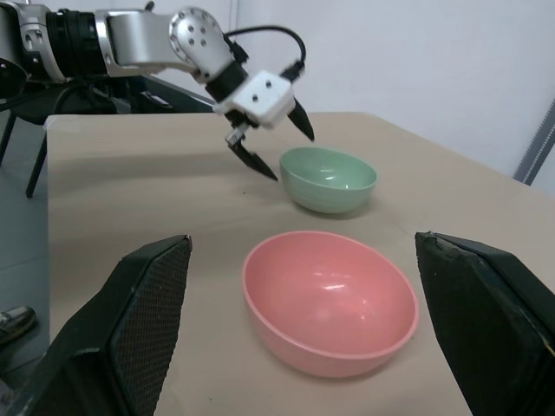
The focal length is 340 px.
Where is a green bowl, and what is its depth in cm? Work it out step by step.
Position in the image: (330, 192)
Edge pixels: (280, 169), (370, 192)
Span in pixels = √((370 − 280)² + (192 − 169)²) = 93 px
Real span ≈ 11.1 cm
Depth = focal length × real span / span in pixels = 340 × 11.1 / 93 = 40.6 cm
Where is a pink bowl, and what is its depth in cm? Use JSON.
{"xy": [334, 308], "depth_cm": 28.7}
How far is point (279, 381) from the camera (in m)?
0.226
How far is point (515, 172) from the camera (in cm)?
80.1
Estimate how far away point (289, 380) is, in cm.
22.8
